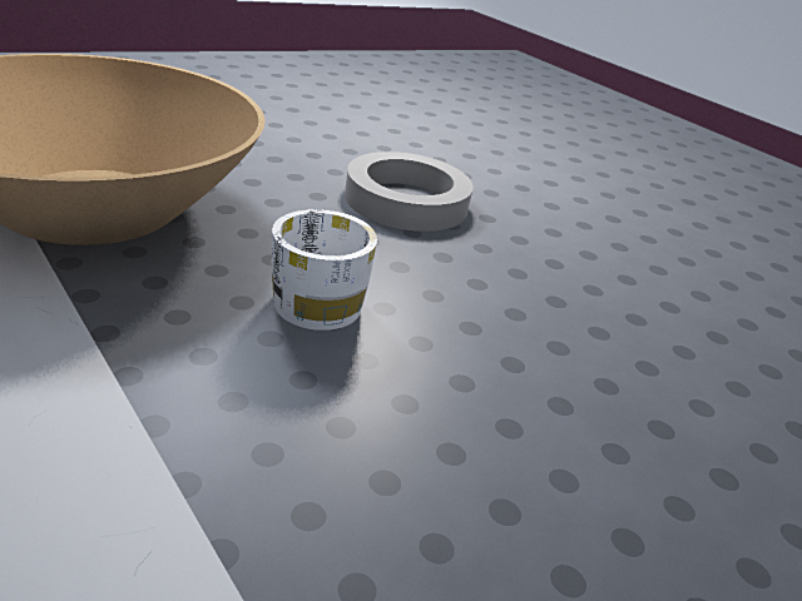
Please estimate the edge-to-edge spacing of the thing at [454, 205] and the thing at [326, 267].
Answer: 0.102 meters
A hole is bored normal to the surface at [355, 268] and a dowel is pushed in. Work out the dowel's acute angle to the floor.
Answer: 1 degree
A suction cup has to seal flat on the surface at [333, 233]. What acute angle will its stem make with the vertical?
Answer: 89 degrees
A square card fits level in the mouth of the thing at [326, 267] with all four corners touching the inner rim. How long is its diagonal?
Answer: 0.055 meters
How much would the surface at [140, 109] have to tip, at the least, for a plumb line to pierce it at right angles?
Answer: 50 degrees
